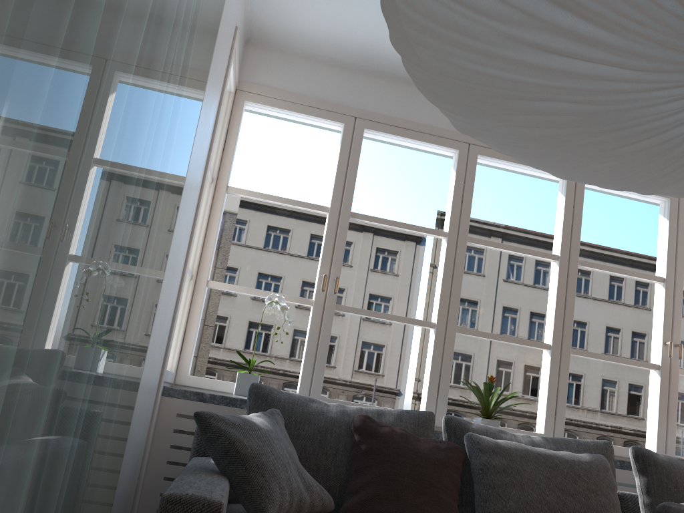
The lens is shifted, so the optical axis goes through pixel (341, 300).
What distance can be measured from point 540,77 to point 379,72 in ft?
8.36

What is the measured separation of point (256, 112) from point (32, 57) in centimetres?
4052

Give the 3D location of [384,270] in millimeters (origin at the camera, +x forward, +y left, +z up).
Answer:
(58648, -4211, 2985)

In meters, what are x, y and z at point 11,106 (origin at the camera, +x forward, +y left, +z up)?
(0.75, 0.42, 0.25)

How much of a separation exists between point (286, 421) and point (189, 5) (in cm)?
152

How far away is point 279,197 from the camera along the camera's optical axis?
3.24 metres

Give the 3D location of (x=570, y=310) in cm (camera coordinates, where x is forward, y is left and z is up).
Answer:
(341, -132, -5)

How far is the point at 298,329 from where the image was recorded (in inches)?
2337

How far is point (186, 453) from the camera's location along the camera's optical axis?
2.63m

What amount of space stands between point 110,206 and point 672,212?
3474mm

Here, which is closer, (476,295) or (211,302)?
(476,295)

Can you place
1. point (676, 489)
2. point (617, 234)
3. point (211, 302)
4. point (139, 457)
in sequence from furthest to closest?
point (211, 302) > point (617, 234) > point (676, 489) > point (139, 457)

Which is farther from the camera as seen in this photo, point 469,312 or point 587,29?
point 469,312

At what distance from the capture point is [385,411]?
257 centimetres

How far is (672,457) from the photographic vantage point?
2766 mm

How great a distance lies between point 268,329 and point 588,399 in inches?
1193

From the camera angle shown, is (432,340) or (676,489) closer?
(676,489)

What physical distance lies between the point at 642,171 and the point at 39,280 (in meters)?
1.26

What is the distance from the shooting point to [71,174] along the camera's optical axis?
1006 millimetres

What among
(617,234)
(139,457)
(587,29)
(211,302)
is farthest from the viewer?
(211,302)

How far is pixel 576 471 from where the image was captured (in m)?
2.43

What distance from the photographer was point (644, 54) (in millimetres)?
951

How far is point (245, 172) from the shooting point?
3038 cm
